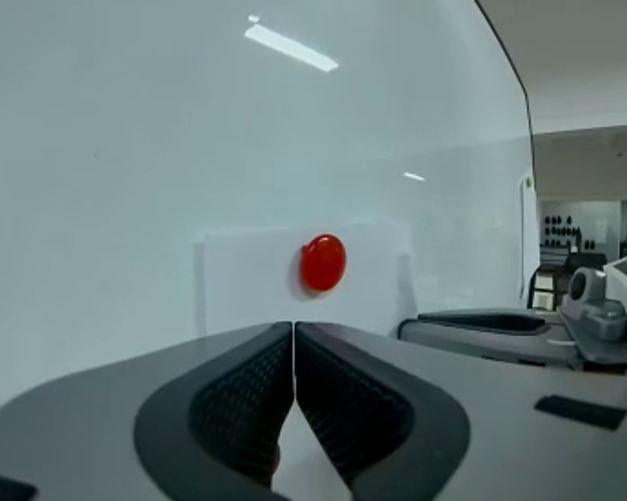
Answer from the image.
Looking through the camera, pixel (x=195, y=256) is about 10.5 centimetres away.
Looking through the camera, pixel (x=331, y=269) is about 14.7 centimetres away.
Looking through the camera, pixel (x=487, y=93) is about 34.0 centimetres away.
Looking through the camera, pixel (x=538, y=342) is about 12.8 centimetres away.
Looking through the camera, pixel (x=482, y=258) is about 33.7 centimetres away.
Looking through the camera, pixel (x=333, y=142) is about 14.3 centimetres away.
